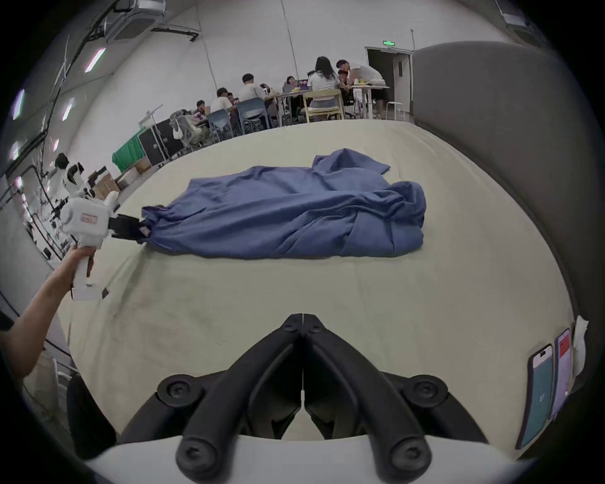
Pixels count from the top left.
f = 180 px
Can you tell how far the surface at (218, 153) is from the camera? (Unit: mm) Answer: 818
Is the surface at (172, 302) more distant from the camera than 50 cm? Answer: No.
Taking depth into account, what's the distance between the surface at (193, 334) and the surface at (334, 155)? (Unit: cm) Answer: 44.9
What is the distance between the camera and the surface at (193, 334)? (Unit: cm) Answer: 19.5
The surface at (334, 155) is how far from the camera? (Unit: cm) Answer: 39.3
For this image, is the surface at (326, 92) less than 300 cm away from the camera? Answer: Yes.
